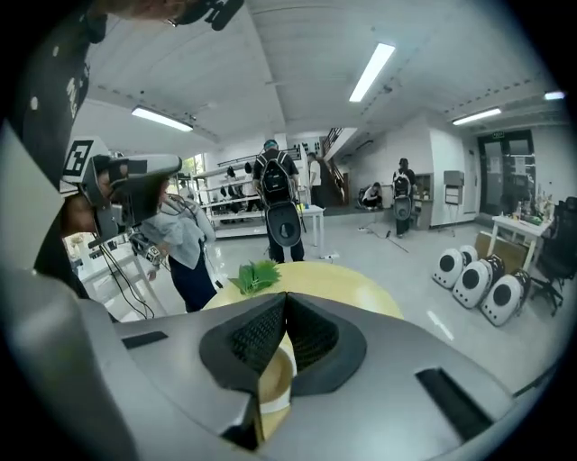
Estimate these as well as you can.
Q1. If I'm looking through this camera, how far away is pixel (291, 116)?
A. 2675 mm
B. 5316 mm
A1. A.

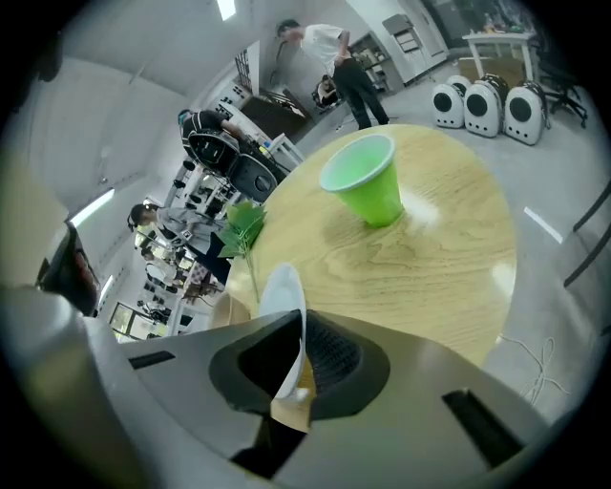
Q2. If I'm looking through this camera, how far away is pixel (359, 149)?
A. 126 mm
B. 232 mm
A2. A.

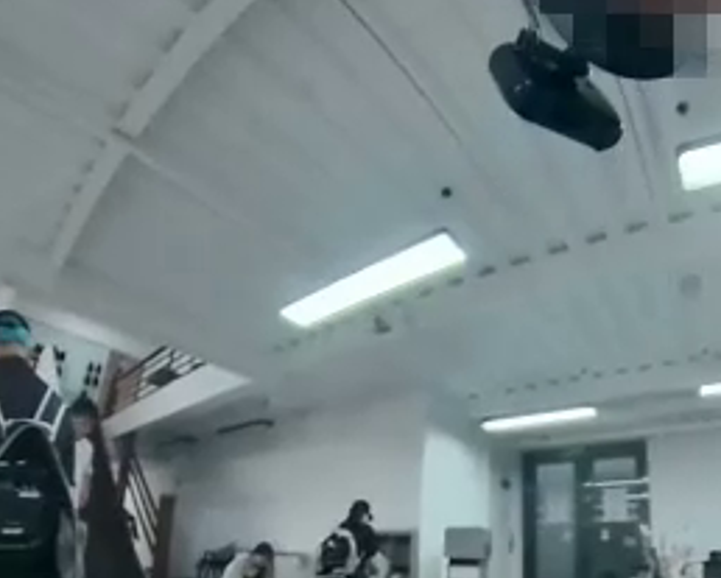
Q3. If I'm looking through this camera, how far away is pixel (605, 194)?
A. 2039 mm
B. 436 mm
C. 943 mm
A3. A.

